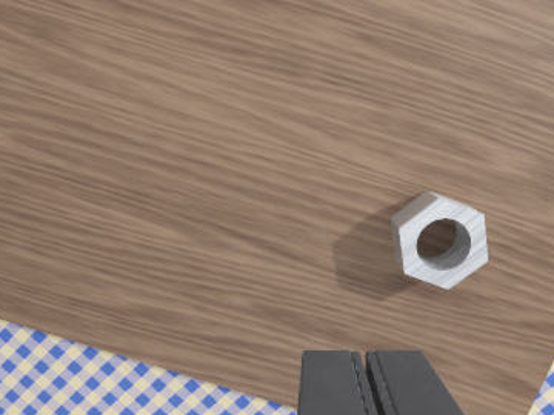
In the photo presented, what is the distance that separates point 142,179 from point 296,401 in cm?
12.1

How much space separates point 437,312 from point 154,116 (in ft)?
0.48

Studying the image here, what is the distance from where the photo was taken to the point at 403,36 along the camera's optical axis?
199mm

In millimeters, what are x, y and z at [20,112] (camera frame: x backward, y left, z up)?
(-207, 104, 39)

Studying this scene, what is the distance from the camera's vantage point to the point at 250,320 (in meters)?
0.23

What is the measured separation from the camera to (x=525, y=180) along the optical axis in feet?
0.69

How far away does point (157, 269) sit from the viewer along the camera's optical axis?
220mm

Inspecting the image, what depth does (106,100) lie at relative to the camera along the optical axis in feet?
0.68

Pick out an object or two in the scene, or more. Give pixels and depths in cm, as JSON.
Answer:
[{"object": "nut", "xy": [456, 255], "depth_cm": 20.8}]

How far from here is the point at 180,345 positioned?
0.747 feet

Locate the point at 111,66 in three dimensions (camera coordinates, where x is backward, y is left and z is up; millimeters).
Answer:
(-203, 66, 56)

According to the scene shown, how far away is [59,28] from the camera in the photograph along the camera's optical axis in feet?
0.66

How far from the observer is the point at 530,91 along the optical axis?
0.20 meters

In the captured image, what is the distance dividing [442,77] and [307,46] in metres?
0.05
